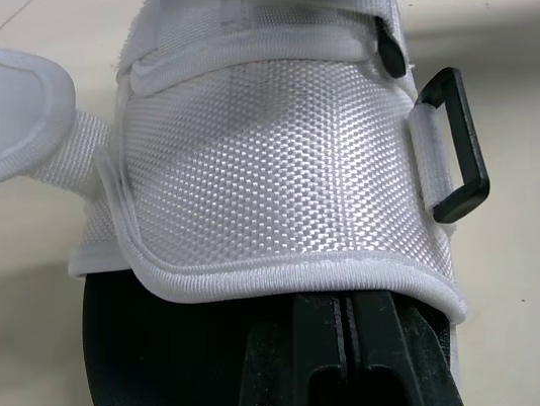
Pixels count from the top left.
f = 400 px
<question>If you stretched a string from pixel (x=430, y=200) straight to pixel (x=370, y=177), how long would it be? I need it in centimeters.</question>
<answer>Straight line: 1.8 centimeters.</answer>
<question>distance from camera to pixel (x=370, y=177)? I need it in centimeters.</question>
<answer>That's 8.4 centimeters.</answer>
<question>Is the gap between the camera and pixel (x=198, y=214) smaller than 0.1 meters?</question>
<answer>Yes.</answer>
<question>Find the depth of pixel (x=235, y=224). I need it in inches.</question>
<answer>Estimated at 3.1 inches.</answer>
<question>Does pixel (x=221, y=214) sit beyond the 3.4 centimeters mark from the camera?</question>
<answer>Yes.</answer>
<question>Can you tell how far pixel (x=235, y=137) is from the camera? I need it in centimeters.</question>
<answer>I'd estimate 8.9 centimeters.</answer>
